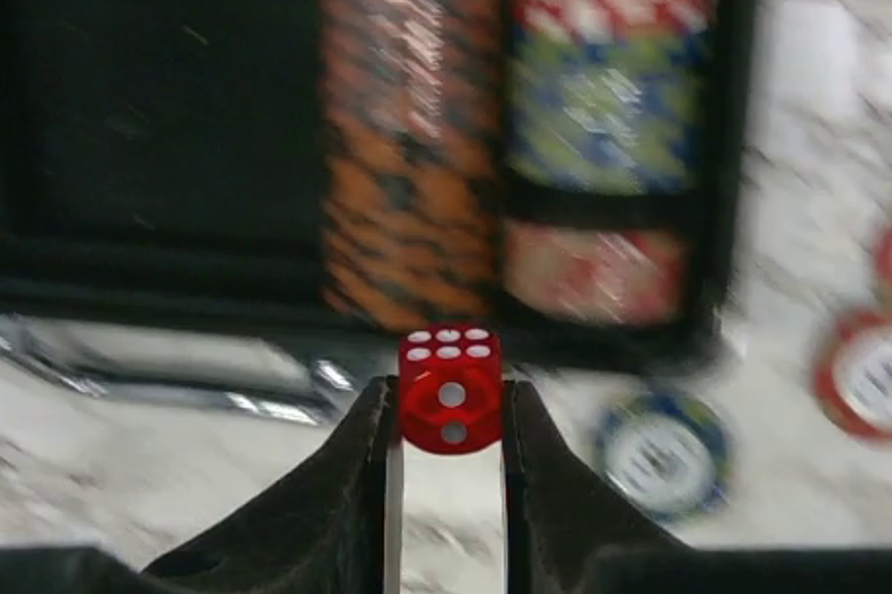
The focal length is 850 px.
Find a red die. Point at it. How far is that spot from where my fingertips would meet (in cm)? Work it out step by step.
Where the fingertips would meet: pixel (461, 397), depth ≈ 14.9 cm
Red die: pixel (447, 357), depth ≈ 13.9 cm
Ahead = object depth - fingertip depth = 13.9 - 14.9 = -1.0 cm
Right of the fingertips ≈ -0.2 cm
Down from the fingertips ≈ -0.8 cm
Straight-line distance = √(ahead² + right² + down²) = √((-1.0)² + (-0.2)² + (-0.8)²) = 1.3 cm
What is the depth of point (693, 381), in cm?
23.2
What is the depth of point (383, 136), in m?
0.183
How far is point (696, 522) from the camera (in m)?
0.243
